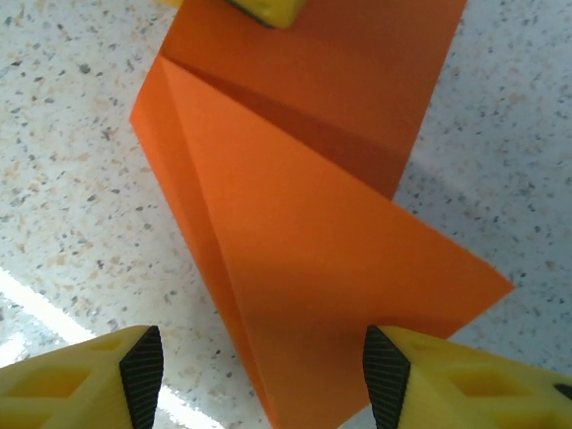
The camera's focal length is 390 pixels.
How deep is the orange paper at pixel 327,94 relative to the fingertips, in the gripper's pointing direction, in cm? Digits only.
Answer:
6.2
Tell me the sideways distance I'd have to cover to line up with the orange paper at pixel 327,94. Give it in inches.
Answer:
0.8 to the right
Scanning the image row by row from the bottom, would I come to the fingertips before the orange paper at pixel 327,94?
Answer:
yes
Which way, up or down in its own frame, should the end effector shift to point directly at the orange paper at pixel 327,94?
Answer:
up
